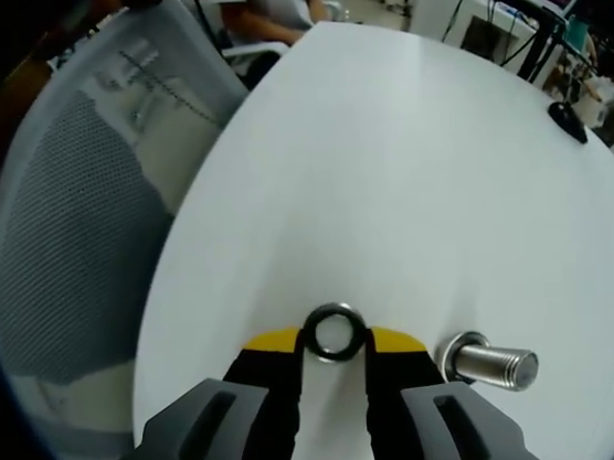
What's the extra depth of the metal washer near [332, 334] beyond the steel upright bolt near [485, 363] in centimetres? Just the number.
5.7

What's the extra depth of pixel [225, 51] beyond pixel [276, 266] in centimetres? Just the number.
37.1

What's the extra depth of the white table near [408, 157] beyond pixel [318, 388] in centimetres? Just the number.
4.9

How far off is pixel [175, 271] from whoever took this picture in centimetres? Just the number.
15.1

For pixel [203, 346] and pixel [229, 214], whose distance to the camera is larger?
pixel [229, 214]

